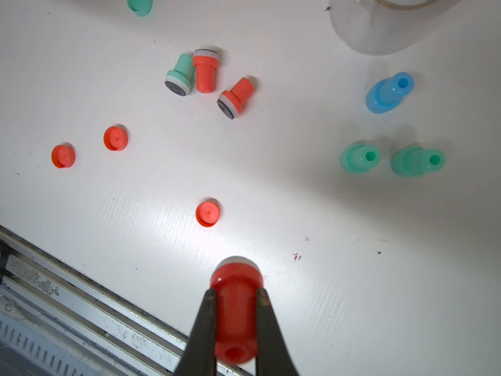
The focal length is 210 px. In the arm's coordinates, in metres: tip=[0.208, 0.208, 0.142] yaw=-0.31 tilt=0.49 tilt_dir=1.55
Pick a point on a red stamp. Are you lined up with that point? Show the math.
Red stamp: at (234, 312)
Where the gripper would land: (255, 234)
Offset right in the image ≈ 0.001 m
Offset up in the image ≈ 0.006 m, ignoring height (the point only appears below the landing spot because of the viewpoint)
Image right, in the arm's axes = (cos(yaw), sin(yaw)) = (cos(-0.31), sin(-0.31)) = (0.952, -0.305)
Image up, in the arm's axes = (-sin(yaw), cos(yaw)) = (0.305, 0.952)
Move = offset right × image right + offset up × image up = 0.001 × (0.952, -0.305) + 0.006 × (0.305, 0.952) = (0.003, 0.005) m
Target = tip + move = (0.208, 0.208) + (0.003, 0.005) = (0.211, 0.213) m
Length of the move = √(0.003² + 0.005²) = 0.006 m
Lined up (within 0.02 m)? 0.006 < 0.02, so yes
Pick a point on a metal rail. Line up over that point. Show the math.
Metal rail: at (76, 279)
Where the gripper would land: (255, 234)
Offset right in the image ≈ -0.225 m
Offset up in the image ≈ -0.063 m
Image right, in the arm's axes = (cos(yaw), sin(yaw)) = (cos(-0.31), sin(-0.31)) = (0.952, -0.305)
Image up, in the arm's axes = (-sin(yaw), cos(yaw)) = (0.305, 0.952)
Move = offset right × image right + offset up × image up = -0.225 × (0.952, -0.305) + (-0.063) × (0.305, 0.952) = (-0.233, 0.009) m
Target = tip + move = (0.208, 0.208) + (-0.233, 0.009) = (-0.025, 0.217) m
Length of the move = √((-0.233)² + 0.009²) = 0.233 m
Lined up before the move (within 0.02 m)? 0.233 ≥ 0.02, so no
